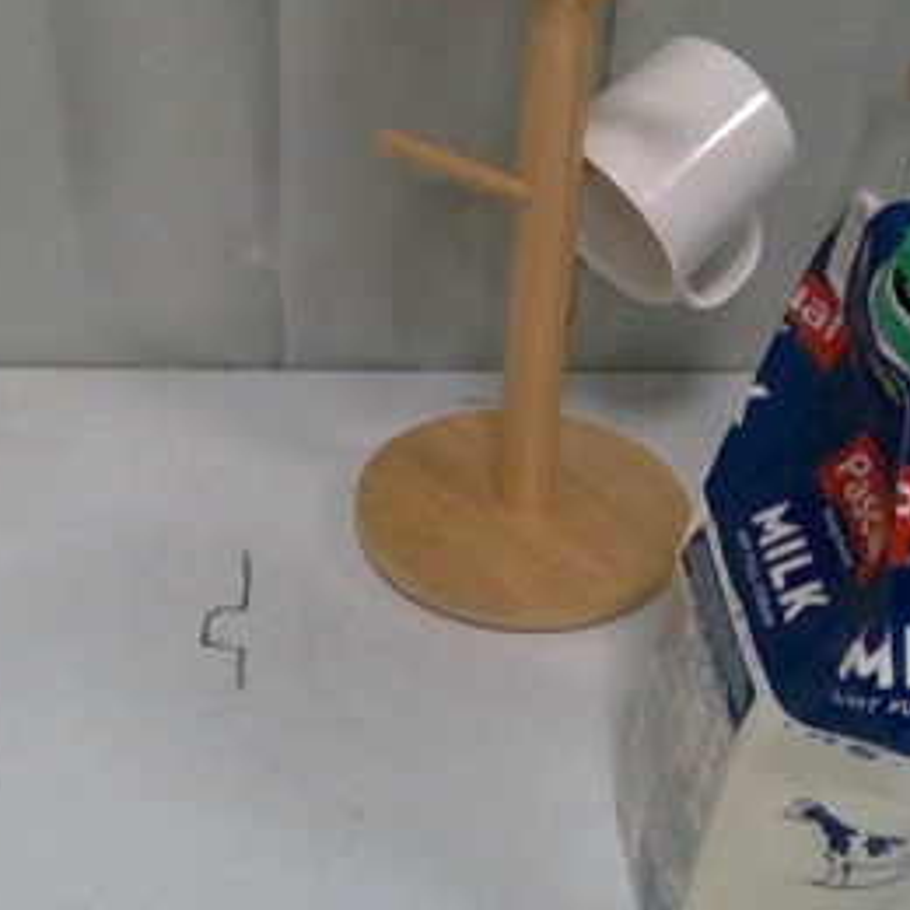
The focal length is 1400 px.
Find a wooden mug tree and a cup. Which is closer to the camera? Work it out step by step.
Wooden mug tree: at (526, 519), depth ≈ 52.1 cm
Cup: at (691, 141), depth ≈ 46.2 cm
Depths: 46.2 < 52.1
Answer: cup
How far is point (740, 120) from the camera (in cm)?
46.7
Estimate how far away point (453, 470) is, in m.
0.545
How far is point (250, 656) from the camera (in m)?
0.479
